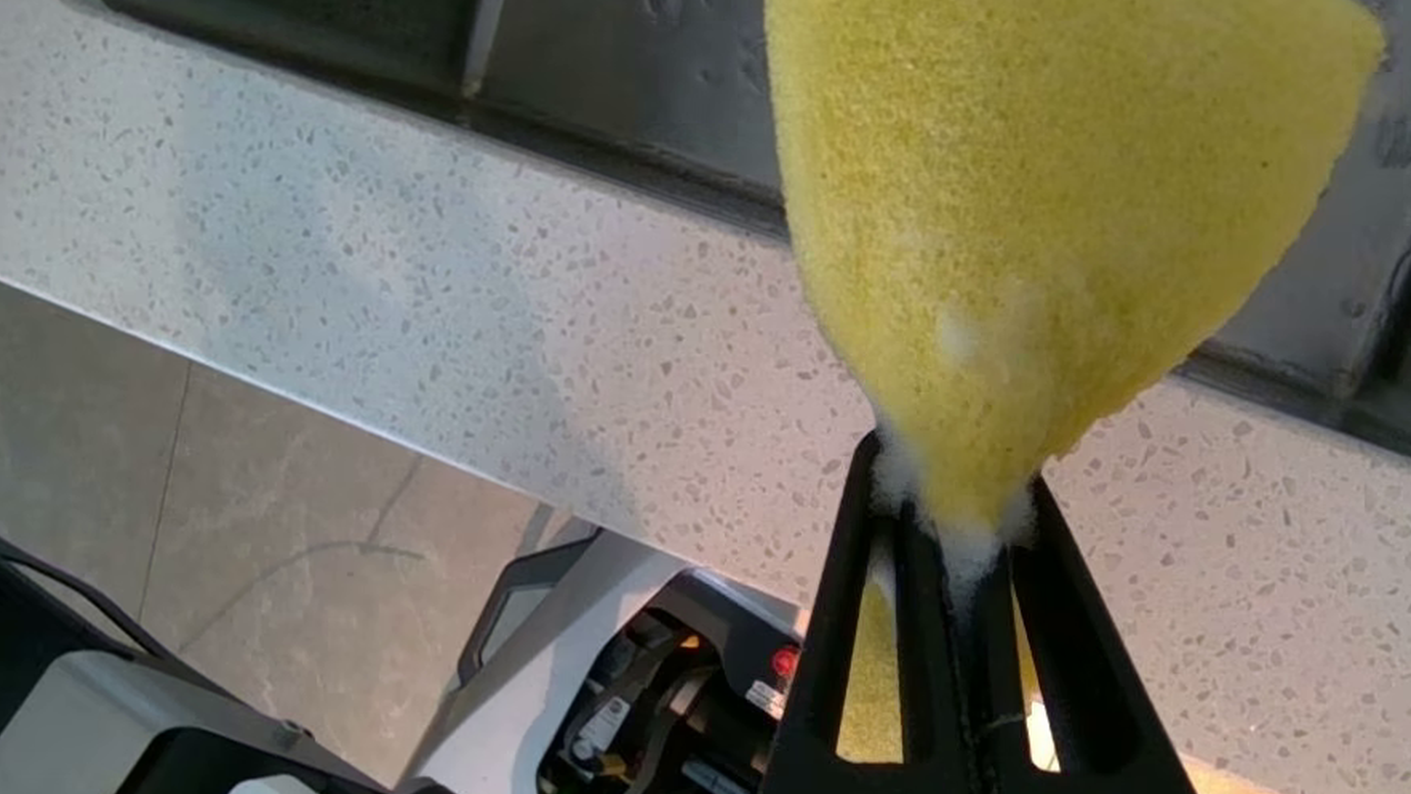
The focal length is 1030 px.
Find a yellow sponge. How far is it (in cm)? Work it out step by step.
Location: (1064, 88)
Opposite edges: (791, 228), (1299, 228)
Size in pixels = 1299 - 791 = 508 px
Actual size ≈ 5.0 cm
Depth = focal length * actual size / size in pixels = 1030 * 5.0 / 508 = 10.1 cm
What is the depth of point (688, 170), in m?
0.535
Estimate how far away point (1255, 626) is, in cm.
28.8
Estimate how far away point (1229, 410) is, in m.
0.282
